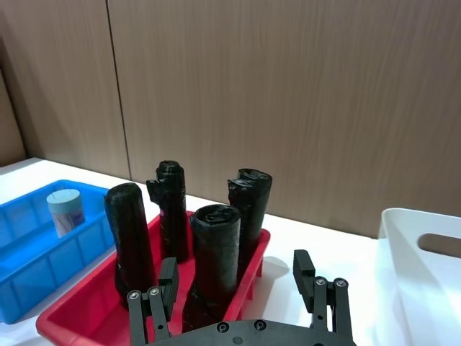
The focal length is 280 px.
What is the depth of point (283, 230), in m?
0.540
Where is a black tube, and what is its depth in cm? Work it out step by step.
Location: (135, 274)
Edge pixels: (116, 247), (149, 242)
Span in the image = sqrt((149 - 116)^2 + (247 - 242)^2) = 33 px
Real span ≈ 3.8 cm
Distance from the camera = focal length * real span / span in the image = 280 * 3.8 / 33 = 32.2 cm
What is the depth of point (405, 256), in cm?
40.2
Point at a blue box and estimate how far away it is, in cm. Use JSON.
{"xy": [39, 261], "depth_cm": 35.5}
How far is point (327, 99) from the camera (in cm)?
46.6
